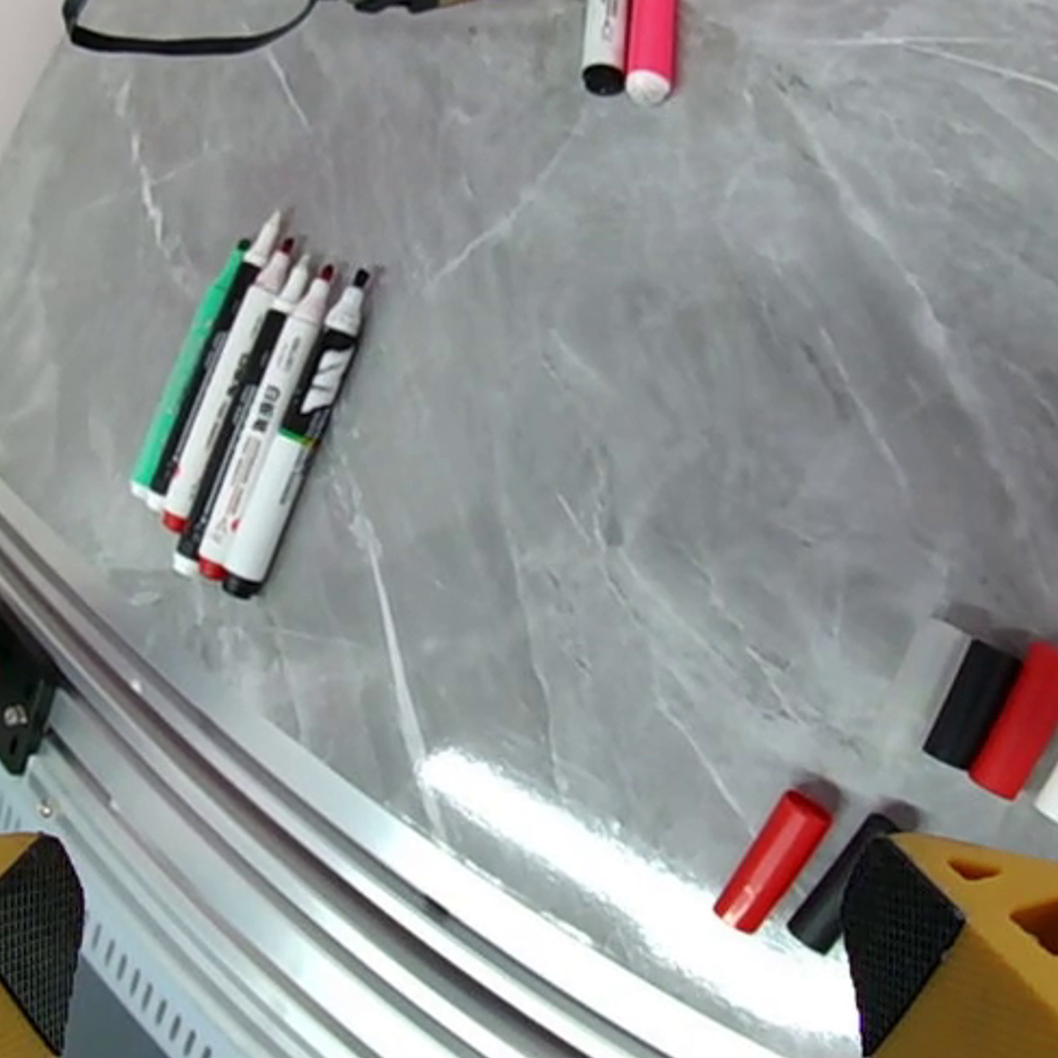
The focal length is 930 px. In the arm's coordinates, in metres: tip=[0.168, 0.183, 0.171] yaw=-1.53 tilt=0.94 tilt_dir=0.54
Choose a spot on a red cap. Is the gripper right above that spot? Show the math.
Red cap: at (798, 824)
Where the gripper would land: (806, 781)
Offset right in the picture ≈ 0.001 m
Offset up in the picture ≈ -0.010 m
Picture right, in the arm's axes = (cos(yaw), sin(yaw)) = (cos(-1.53), sin(-1.53)) = (0.041, -0.999)
Picture up, in the arm's axes = (-sin(yaw), cos(yaw)) = (0.999, 0.041)
Move = offset right × picture right + offset up × picture up = 0.001 × (0.041, -0.999) + (-0.010) × (0.999, 0.041) = (-0.010, -0.001) m
Goal = tip + move = (0.168, 0.183) + (-0.010, -0.001) = (0.158, 0.182) m
Distance to move = √((-0.010)² + (-0.001)²) = 0.010 m
Lined up (within 0.02 m)? 0.010 < 0.02, so yes
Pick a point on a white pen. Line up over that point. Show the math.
White pen: at (291, 449)
Where the gripper would land: (806, 781)
Offset right in the picture ≈ -0.177 m
Offset up in the picture ≈ 0.123 m
Picture right, in the arm's axes = (cos(yaw), sin(yaw)) = (cos(-1.53), sin(-1.53)) = (0.041, -0.999)
Picture up, in the arm's axes = (-sin(yaw), cos(yaw)) = (0.999, 0.041)
Move = offset right × picture right + offset up × picture up = -0.177 × (0.041, -0.999) + 0.123 × (0.999, 0.041) = (0.116, 0.182) m
Goal = tip + move = (0.168, 0.183) + (0.116, 0.182) = (0.284, 0.365) m
Distance to move = √(0.116² + 0.182²) = 0.216 m
Lined up before the move (within 0.02 m)? 0.216 ≥ 0.02, so no
